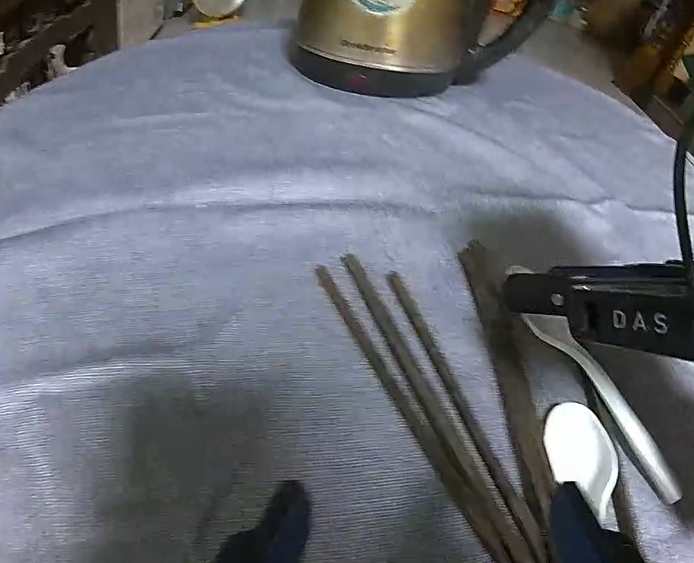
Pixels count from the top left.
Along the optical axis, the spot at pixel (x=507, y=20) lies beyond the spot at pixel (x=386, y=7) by 289 centimeters.
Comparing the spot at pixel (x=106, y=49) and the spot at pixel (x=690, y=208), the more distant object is the spot at pixel (x=106, y=49).
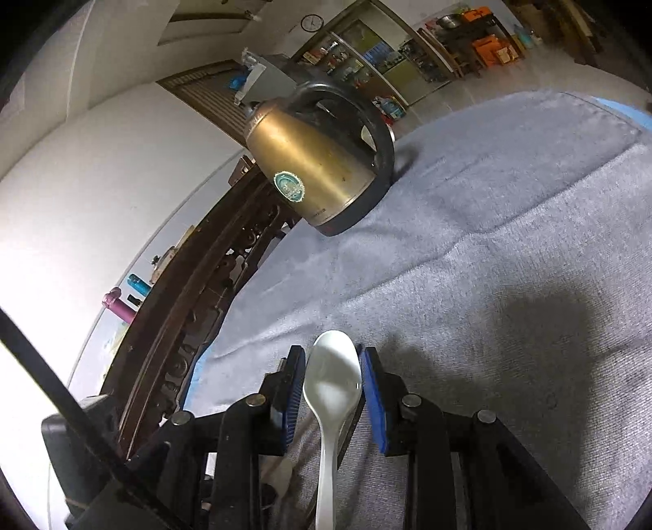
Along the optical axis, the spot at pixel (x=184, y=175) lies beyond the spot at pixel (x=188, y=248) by 105 centimeters.
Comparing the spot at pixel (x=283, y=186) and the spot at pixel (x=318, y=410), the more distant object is the spot at pixel (x=283, y=186).
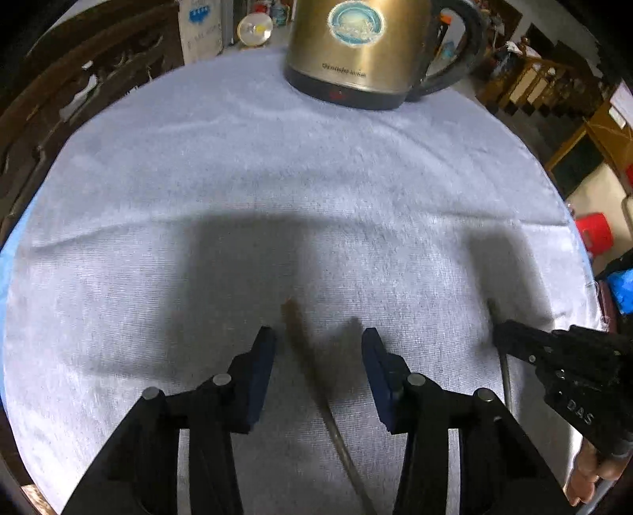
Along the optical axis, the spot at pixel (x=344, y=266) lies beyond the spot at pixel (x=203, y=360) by 3 centimeters.
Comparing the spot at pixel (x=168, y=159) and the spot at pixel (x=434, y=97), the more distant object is the spot at pixel (x=434, y=97).
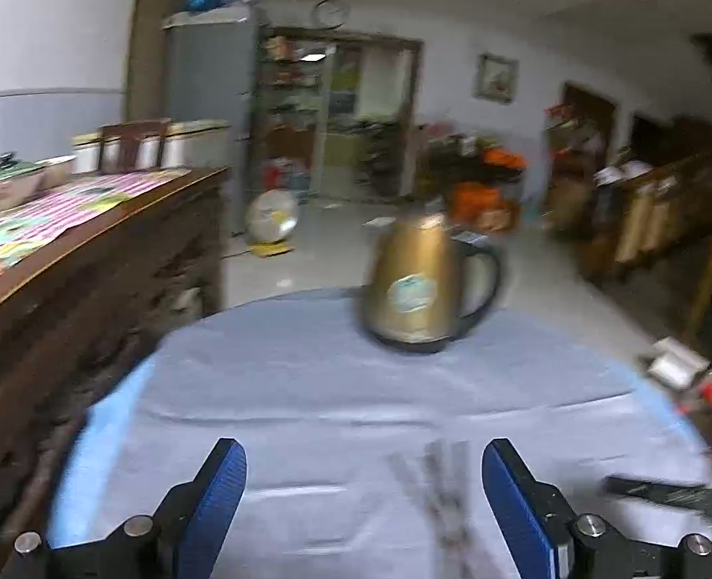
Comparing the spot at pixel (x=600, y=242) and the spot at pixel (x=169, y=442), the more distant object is the spot at pixel (x=600, y=242).
